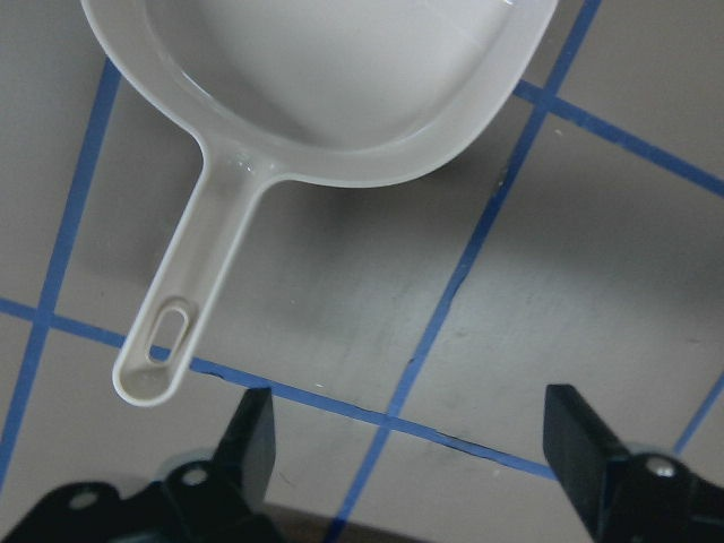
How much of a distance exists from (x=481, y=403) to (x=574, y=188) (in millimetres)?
167

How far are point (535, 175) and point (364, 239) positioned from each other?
0.389 ft

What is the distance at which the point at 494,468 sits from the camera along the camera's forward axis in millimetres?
411

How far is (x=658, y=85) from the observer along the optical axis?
1.104 ft

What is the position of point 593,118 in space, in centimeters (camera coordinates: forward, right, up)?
(33.7, 14.2, 9.7)

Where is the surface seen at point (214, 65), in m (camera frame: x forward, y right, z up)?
(0.298, -0.088, 0.115)

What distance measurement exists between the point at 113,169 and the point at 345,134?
13.8cm

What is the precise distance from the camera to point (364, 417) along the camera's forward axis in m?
0.382

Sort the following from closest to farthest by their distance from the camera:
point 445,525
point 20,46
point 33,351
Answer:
1. point 20,46
2. point 33,351
3. point 445,525

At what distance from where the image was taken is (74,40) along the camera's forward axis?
28.7 cm

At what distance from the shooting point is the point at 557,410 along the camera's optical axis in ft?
0.453

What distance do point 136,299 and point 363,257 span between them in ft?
0.480

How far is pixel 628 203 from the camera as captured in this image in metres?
0.358

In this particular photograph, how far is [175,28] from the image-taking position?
289mm

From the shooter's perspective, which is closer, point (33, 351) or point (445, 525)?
point (33, 351)

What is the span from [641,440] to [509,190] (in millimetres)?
240

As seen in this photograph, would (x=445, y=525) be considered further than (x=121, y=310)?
Yes

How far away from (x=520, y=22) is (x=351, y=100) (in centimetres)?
10.8

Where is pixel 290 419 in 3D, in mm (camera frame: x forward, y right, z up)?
(374, -57, -105)

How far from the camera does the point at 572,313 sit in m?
0.378

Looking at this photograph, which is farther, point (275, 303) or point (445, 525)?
point (445, 525)

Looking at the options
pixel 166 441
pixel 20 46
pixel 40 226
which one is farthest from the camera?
pixel 166 441

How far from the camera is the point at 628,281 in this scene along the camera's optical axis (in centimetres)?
37.7
